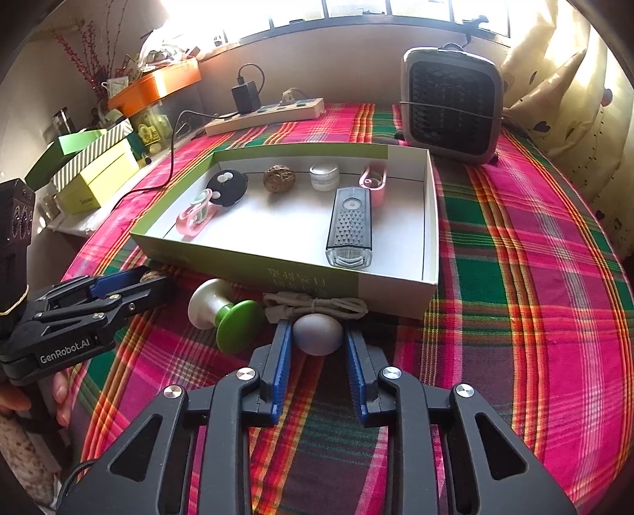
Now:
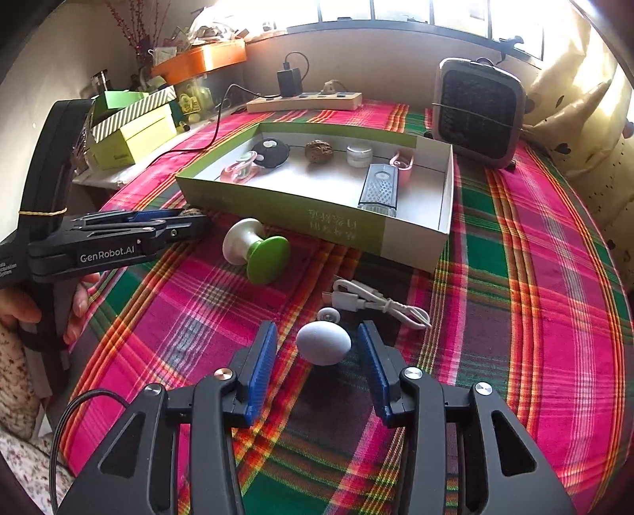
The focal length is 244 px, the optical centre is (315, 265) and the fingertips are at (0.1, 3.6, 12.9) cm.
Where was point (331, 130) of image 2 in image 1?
[290, 150]
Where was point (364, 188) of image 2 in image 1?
[331, 226]
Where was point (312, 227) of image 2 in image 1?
[276, 284]
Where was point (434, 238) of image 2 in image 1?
[416, 288]
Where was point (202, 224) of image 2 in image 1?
[162, 288]
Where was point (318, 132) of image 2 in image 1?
[277, 155]
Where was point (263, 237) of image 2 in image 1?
[229, 297]
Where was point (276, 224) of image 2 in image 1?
[239, 280]
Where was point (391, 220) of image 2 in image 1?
[364, 276]
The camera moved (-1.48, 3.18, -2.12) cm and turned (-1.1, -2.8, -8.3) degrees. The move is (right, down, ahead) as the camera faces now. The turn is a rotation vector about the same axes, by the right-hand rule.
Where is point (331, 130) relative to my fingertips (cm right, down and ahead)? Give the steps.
Match in image 1: (290, 150)
Lens distortion: too large to triangulate
Depth by eye: about 24.6 cm
Right of the camera: about 1.8 cm
Down from the camera: about -15.3 cm
Offset = (right, down, depth) - fingertips = (1.8, -15.3, 24.6) - (0.1, 3.6, 12.9) = (1.7, -18.9, 11.7) cm
Between the fingers? no
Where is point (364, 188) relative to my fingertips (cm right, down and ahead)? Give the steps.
Match in image 1: (331, 226)
Lens distortion: too large to triangulate
Depth by eye: about 17.3 cm
Right of the camera: about 3.7 cm
Down from the camera: about -5.8 cm
Offset = (right, down, depth) - fingertips = (3.7, -5.8, 17.3) - (0.1, 3.6, 12.9) = (3.6, -9.4, 4.4) cm
Between the fingers? no
